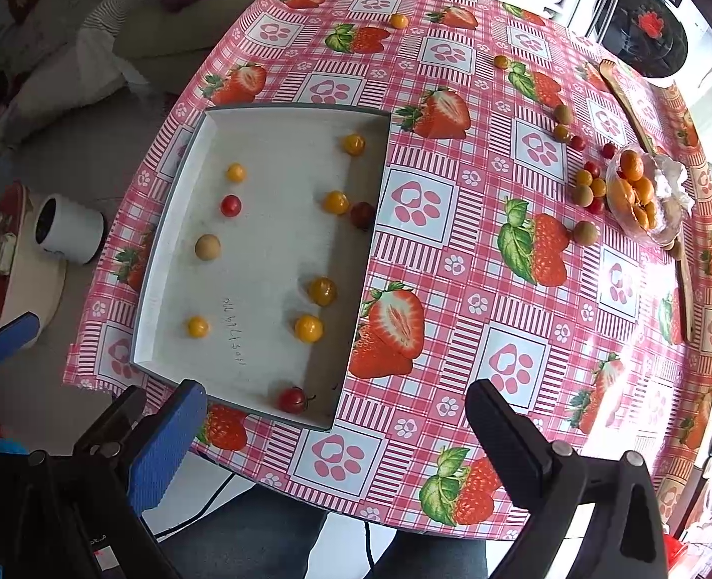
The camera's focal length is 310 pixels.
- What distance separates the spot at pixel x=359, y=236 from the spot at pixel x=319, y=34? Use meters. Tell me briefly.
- Roughly 0.334 meters in a straight line.
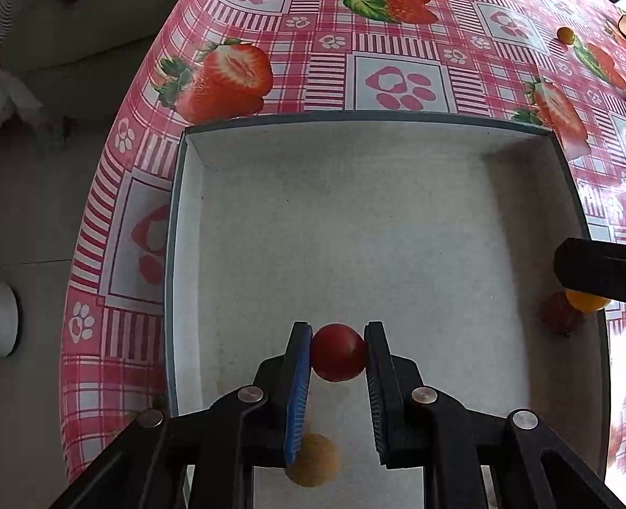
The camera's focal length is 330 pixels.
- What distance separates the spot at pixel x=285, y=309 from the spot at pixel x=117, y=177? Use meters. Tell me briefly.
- Roughly 0.110 meters in a straight line.
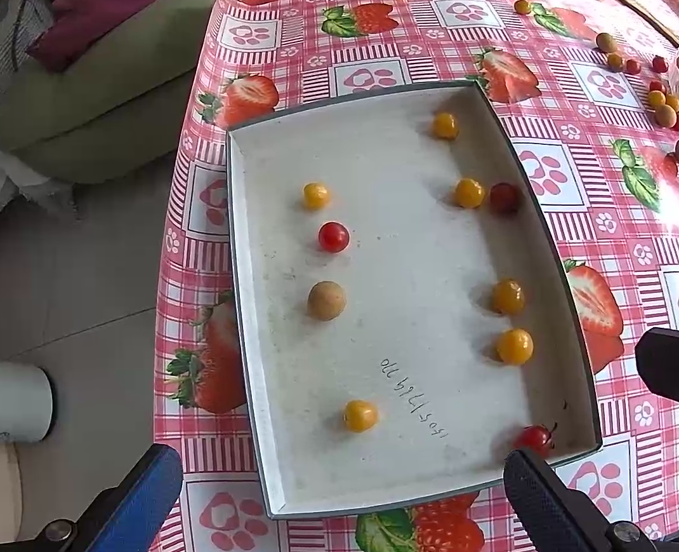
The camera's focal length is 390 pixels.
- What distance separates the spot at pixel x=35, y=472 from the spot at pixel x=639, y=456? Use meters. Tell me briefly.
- Roughly 1.438 meters in a straight line.
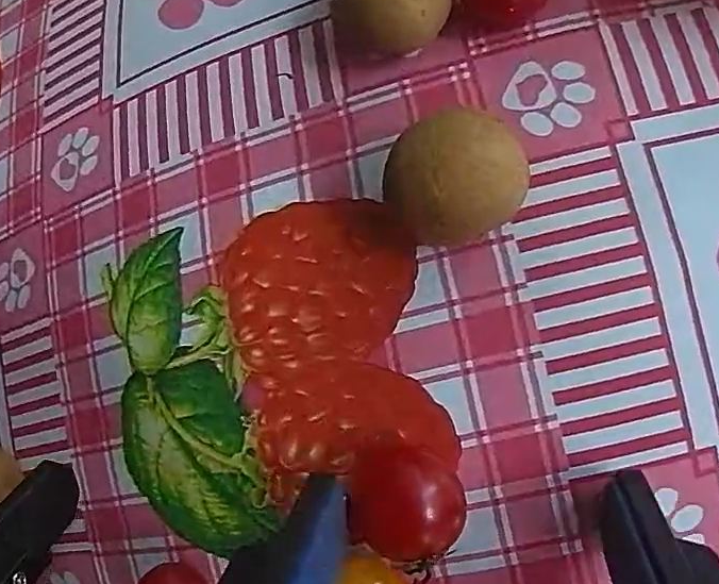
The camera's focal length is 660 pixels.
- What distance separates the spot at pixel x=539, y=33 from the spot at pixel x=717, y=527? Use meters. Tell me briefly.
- Roughly 0.114 meters in a straight line.
